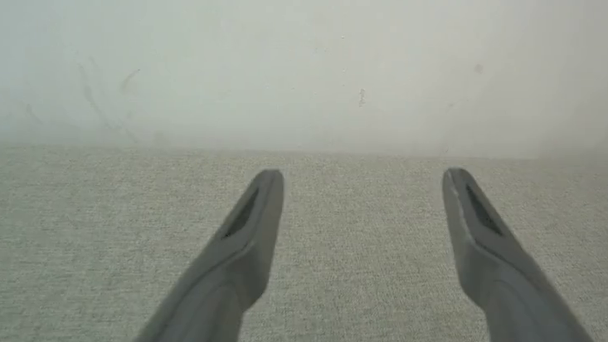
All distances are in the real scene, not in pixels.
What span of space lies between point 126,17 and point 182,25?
4.6 cm

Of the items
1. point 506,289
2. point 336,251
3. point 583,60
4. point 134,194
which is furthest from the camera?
point 583,60

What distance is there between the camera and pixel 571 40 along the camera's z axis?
0.400 m

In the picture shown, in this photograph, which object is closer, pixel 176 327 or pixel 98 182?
pixel 176 327

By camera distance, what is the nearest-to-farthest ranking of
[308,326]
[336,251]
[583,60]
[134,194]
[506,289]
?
[506,289]
[308,326]
[336,251]
[134,194]
[583,60]

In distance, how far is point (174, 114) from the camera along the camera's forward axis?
443mm

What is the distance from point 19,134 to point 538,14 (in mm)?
542

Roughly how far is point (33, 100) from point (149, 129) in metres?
0.104

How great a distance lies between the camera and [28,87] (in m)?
0.420

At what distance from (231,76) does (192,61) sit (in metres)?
0.038

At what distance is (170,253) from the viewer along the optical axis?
0.232 m

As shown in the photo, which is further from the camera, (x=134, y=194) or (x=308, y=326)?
(x=134, y=194)

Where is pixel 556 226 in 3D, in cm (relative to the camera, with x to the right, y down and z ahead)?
(17.5, 4.0, 26.6)

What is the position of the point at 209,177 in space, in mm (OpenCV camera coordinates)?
(-63, 3, 297)

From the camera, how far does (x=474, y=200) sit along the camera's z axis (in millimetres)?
89

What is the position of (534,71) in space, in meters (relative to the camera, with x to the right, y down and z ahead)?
(0.263, -0.112, 0.424)

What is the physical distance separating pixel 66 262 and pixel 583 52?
1.643 feet

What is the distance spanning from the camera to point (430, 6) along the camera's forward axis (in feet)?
1.232

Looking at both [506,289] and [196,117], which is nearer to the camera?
[506,289]

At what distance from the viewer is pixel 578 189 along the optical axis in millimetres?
311

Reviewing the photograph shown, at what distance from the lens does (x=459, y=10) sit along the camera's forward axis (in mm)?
378

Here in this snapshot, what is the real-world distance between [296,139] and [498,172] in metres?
0.224

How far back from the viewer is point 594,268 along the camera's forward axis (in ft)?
0.762
